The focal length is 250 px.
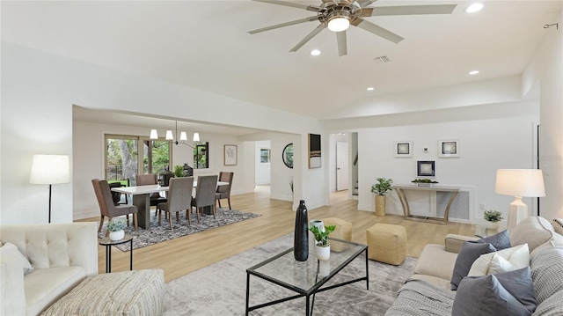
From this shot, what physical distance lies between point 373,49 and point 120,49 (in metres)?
3.04

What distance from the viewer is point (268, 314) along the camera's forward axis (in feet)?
7.16

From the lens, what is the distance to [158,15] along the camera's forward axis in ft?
7.79

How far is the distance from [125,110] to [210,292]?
8.15 ft

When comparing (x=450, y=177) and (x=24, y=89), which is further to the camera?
(x=450, y=177)

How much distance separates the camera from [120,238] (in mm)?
2602

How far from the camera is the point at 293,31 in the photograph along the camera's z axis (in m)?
2.76

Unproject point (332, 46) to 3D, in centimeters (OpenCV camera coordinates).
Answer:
(63, -139, 315)

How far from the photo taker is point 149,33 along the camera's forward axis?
2.63 meters

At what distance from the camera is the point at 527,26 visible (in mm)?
2719

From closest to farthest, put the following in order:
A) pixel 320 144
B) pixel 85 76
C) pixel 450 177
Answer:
1. pixel 85 76
2. pixel 450 177
3. pixel 320 144

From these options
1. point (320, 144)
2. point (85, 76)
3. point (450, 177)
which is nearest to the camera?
point (85, 76)

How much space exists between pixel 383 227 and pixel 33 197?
4018 millimetres

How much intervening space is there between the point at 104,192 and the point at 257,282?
3292 mm

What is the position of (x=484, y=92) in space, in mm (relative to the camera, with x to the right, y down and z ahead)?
(3653, -1173, 4570)

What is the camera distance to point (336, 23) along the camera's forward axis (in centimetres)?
181

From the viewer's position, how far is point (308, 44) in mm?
3117

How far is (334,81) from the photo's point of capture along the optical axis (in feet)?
14.9

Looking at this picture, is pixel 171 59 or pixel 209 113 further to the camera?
pixel 209 113

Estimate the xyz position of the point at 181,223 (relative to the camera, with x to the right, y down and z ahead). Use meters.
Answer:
(-2.06, 1.35, 5.24)

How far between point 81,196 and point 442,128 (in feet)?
27.3

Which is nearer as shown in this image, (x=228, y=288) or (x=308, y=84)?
(x=228, y=288)

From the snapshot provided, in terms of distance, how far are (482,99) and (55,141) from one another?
640cm
